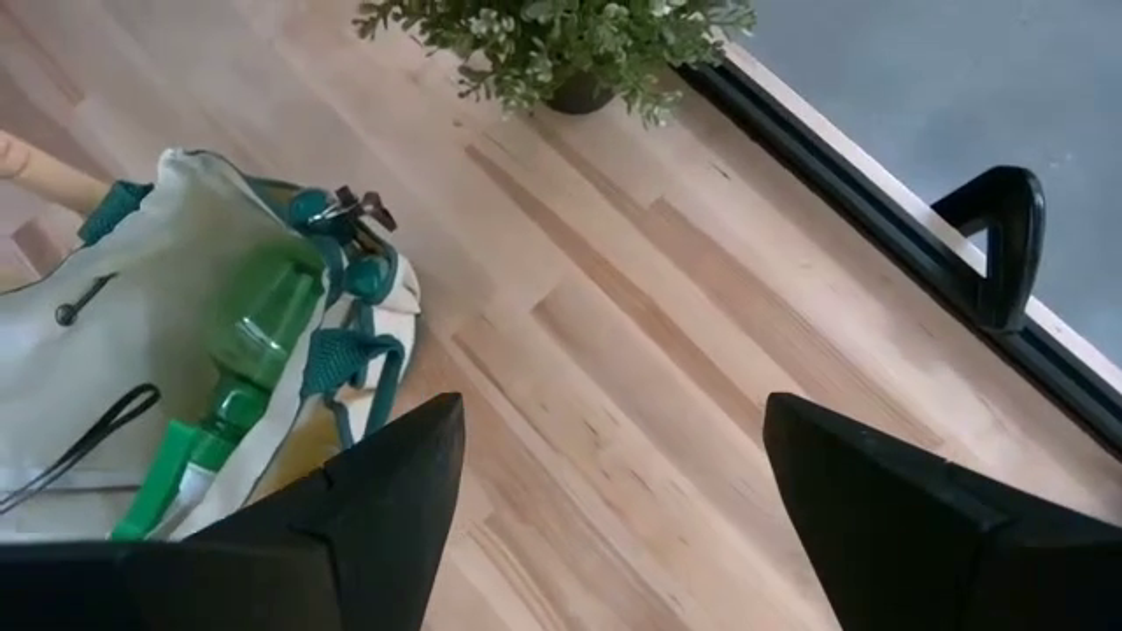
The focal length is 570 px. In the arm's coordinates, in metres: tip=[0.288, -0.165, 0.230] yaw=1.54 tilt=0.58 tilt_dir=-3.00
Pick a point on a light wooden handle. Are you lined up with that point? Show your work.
Light wooden handle: pixel (32, 167)
Spot straight below the gripper: (632, 430)
Offset right in the image ~ -0.244 m
Offset up in the image ~ 0.105 m
Image right, in the arm's axes = (cos(yaw), sin(yaw)) = (cos(1.54), sin(1.54)) = (0.031, 1.000)
Image up, in the arm's axes = (-sin(yaw), cos(yaw)) = (-1.000, 0.031)
Move = offset right * image right + offset up * image up = -0.244 * (0.031, 1.000) + 0.105 * (-1.000, 0.031) = (-0.113, -0.241) m
New position = tip + move = (0.288, -0.165) + (-0.113, -0.241) = (0.175, -0.406) m
Length of the move = sqrt((-0.113)**2 + (-0.241)**2) = 0.266 m
Lined up (within 0.02 m)? 0.266 >= 0.02, so no
